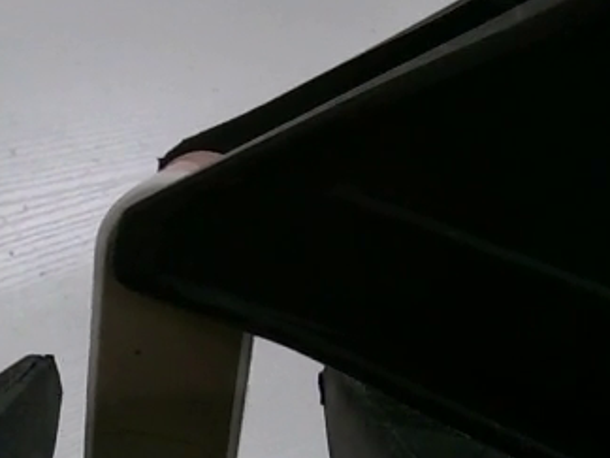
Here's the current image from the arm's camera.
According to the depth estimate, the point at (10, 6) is 44.0 cm from the camera.
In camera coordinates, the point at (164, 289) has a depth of 10.8 cm.
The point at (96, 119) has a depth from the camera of 44.6 cm.
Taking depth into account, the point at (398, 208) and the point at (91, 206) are 35.4 cm apart.
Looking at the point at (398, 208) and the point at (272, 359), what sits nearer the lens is the point at (398, 208).
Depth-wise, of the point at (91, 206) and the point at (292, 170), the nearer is the point at (292, 170).
